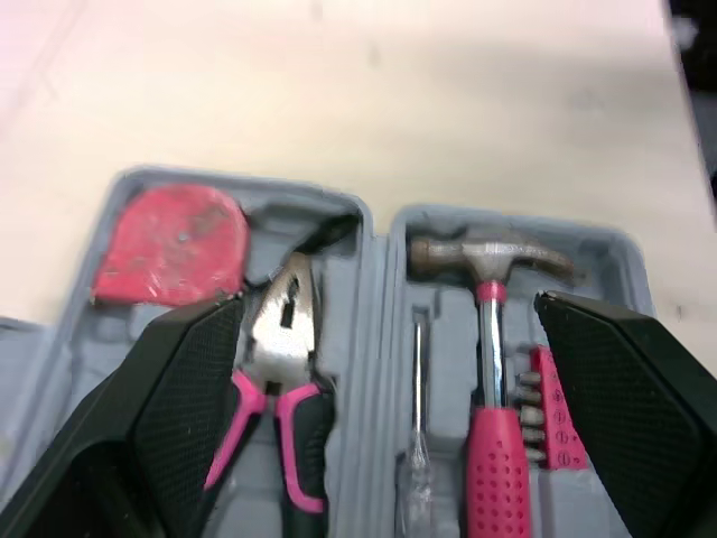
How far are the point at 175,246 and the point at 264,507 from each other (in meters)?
0.111

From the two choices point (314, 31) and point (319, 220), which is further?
point (314, 31)

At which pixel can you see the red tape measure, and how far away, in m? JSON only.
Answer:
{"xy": [168, 247], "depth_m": 0.189}

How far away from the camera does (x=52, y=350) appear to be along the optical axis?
0.172 meters

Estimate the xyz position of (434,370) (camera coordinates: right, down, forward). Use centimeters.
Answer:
(3.0, 4.1, 17.6)

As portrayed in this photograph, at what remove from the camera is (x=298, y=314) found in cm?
18.0

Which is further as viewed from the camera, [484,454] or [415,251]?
[415,251]

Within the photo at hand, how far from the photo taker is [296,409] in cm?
16.2

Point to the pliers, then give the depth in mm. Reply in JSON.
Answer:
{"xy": [279, 336], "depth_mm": 176}

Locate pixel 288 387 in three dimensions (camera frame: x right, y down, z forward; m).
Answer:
(-0.027, 0.045, 0.168)

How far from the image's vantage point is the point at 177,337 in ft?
0.225

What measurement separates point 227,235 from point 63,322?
0.074m

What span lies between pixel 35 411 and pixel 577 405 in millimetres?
183

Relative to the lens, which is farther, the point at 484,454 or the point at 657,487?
the point at 484,454

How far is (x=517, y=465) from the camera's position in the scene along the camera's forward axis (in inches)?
6.27

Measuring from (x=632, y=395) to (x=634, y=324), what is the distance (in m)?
0.012

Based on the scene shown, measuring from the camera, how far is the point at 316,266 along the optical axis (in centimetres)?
19.7

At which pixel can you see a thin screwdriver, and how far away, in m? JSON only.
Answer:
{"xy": [416, 369], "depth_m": 0.176}

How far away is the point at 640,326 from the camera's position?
0.071 m

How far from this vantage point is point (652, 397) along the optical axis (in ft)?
0.205
